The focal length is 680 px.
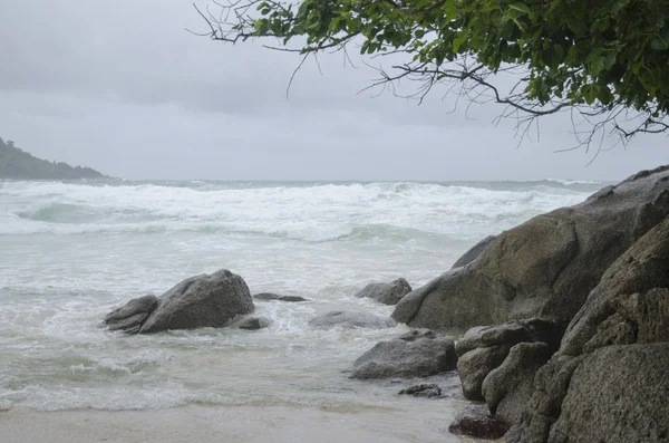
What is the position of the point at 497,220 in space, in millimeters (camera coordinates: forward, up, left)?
(26797, 44, -6467)

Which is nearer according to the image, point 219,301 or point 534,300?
point 534,300

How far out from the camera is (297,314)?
1016 centimetres

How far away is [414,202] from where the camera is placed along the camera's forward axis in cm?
3325

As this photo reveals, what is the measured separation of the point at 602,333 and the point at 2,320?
8.15 metres

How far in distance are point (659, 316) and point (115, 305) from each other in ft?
28.2

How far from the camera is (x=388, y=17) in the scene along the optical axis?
13.9 ft

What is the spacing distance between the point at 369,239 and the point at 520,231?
40.8 ft

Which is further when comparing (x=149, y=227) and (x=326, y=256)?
(x=149, y=227)

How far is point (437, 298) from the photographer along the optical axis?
29.2 feet

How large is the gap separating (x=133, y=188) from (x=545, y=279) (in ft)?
131

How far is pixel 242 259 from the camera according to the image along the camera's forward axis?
16531 mm

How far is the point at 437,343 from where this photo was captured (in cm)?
708

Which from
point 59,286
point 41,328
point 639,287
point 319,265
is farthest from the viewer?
point 319,265

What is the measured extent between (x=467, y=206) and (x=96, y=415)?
88.6 ft

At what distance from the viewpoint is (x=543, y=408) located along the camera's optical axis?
162 inches

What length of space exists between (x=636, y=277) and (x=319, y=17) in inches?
111

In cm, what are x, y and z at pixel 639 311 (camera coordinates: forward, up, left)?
(426, -57, -192)

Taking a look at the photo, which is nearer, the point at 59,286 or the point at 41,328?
the point at 41,328

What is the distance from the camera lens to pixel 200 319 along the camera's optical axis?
914 cm

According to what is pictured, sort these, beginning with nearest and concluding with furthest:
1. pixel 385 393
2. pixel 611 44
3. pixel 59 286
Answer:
pixel 611 44 < pixel 385 393 < pixel 59 286

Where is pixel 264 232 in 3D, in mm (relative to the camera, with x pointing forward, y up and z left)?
(22828, -376, 2350)

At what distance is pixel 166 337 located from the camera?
8.56 m
